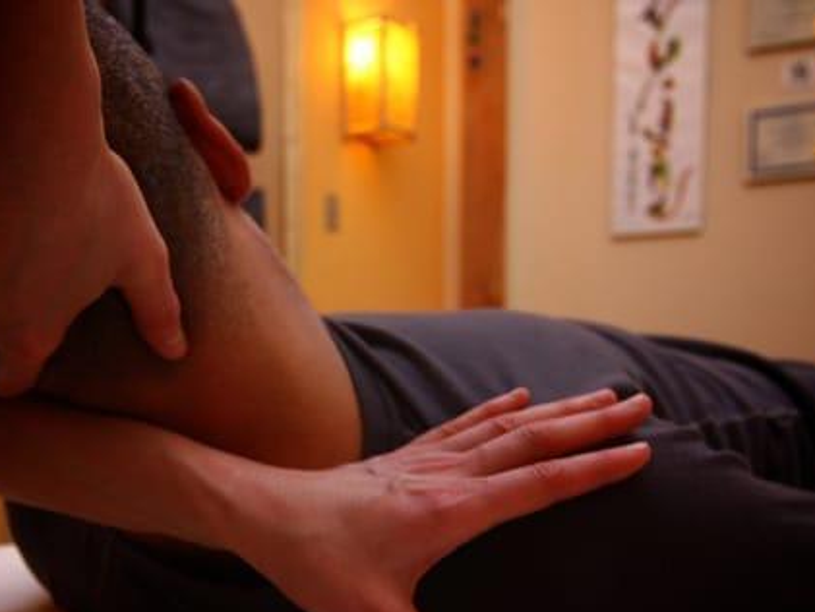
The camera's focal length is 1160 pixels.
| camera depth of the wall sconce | 2.43 m |
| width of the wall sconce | 0.16 m |
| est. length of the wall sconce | 0.27 m |
